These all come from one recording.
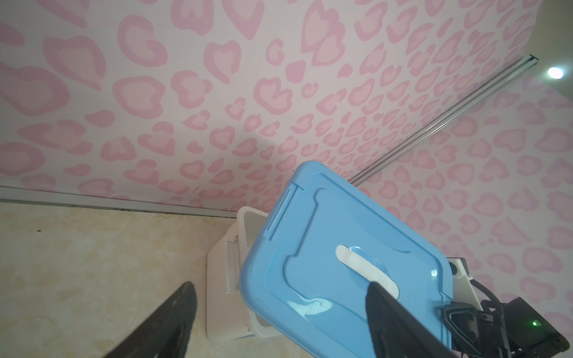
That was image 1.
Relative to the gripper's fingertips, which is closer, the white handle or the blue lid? blue lid
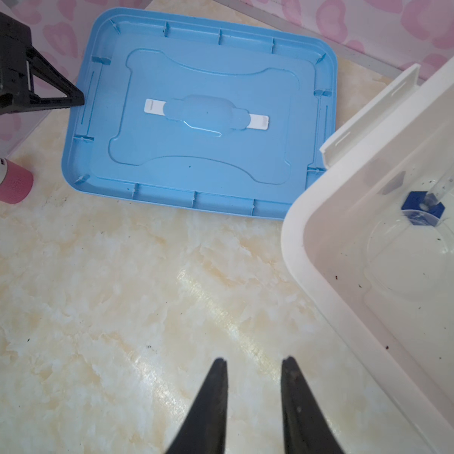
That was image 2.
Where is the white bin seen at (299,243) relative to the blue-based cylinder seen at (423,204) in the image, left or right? left
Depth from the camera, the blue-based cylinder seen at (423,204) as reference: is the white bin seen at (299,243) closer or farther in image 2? closer
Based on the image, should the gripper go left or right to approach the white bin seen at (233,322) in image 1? left
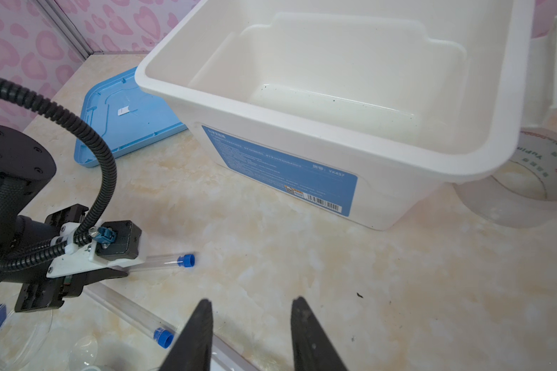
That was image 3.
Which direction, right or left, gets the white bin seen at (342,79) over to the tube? left
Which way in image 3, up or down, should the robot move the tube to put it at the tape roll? up
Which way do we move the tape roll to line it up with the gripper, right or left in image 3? left
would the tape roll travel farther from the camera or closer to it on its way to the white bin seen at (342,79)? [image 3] farther
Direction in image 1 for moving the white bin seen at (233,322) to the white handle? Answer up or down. up
